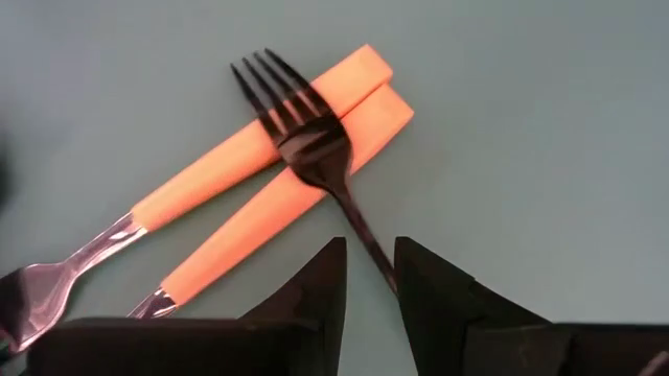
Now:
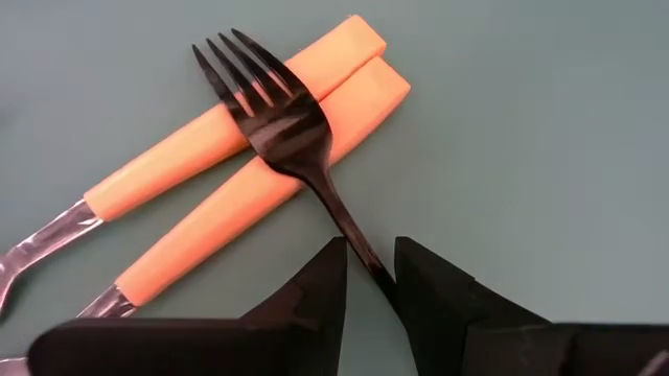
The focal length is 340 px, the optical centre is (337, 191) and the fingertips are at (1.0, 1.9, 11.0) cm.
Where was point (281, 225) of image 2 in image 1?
[307, 230]
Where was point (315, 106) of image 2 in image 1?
[336, 122]
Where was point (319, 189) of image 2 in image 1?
[340, 198]
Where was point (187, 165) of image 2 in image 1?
[226, 176]
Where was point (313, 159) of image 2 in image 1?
[335, 170]
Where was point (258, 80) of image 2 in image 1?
[288, 99]
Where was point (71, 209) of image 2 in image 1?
[119, 221]
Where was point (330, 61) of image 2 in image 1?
[347, 85]
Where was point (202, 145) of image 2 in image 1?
[240, 158]
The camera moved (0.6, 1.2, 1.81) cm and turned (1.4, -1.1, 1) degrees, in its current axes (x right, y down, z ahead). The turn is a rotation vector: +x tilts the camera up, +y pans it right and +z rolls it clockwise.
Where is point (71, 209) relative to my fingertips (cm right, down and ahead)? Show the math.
In image 1: (119, 221)
Lens distortion: small
Corrected for the turn = (119, 221) rotated by (-1.4, 1.1, -1) degrees = (128, 233)
Parallax in x = 128 - 71 = 57 px
Pixels from centre = 128 - 337 = -209 px
Depth = (focal length · move right - pixels from centre · move ahead) / parallax = (340 · 0.6 - (-209) · 1.81) / 57 = (204 - (-378.29)) / 57 = 582.29 / 57 = 10.2 cm
Right of the camera = (x - centre x) · depth / focal length = (71 - 337) · 10.2 / 340 = -8.0 cm
Down from the camera = (y - centre y) · depth / focal length = (209 - 191) · 10.2 / 340 = 0.5 cm
From the fingertips = (right, down, depth) - fingertips = (-8.0, 0.5, 10.2) - (1.0, 1.9, 11.0) = (-9.0, -1.4, -0.8) cm
Between the fingers? no
